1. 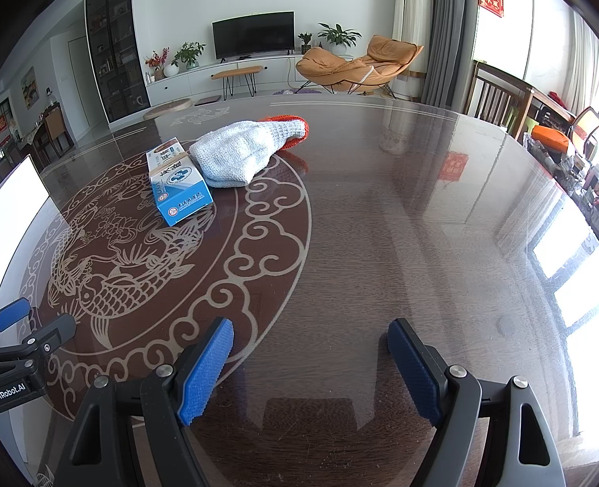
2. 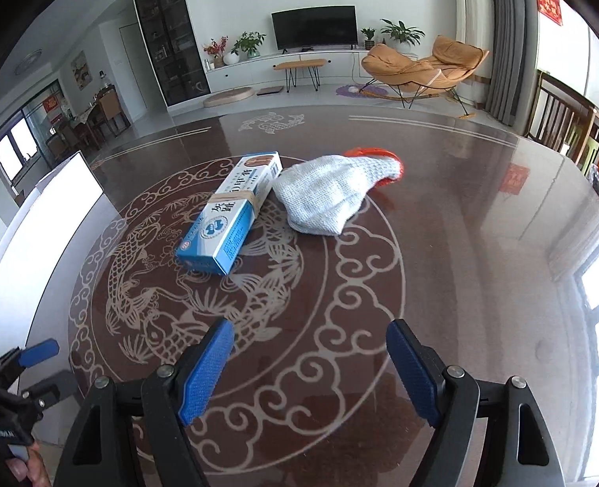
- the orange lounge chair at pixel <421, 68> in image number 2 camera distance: 102.1 centimeters.
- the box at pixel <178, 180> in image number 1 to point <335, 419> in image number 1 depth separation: 8.1 centimeters.
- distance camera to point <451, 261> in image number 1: 14.5 centimeters.
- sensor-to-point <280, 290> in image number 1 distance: 13.7 centimeters.
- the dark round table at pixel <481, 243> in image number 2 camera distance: 15.0 centimeters.
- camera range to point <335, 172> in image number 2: 15.3 centimeters.
